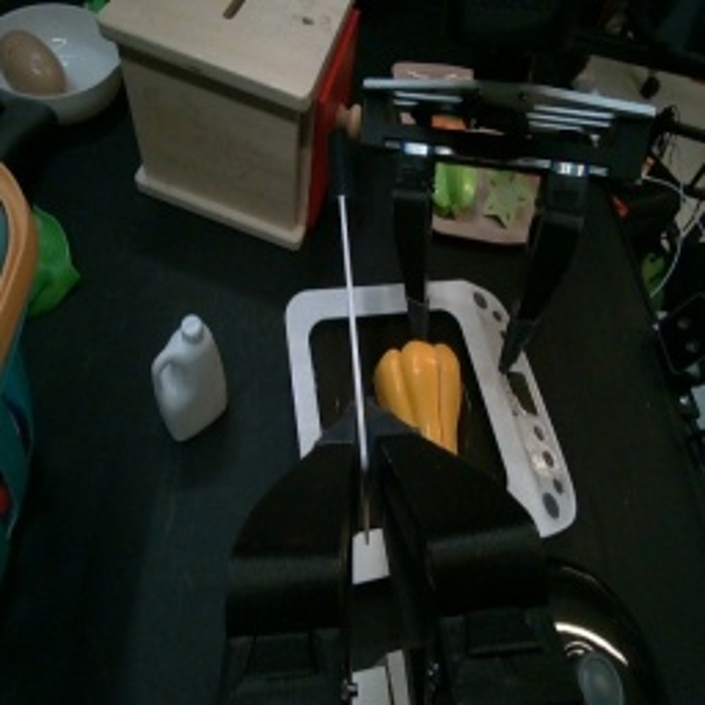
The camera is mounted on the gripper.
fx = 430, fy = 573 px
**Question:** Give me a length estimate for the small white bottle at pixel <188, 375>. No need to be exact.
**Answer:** That's around 0.06 meters.

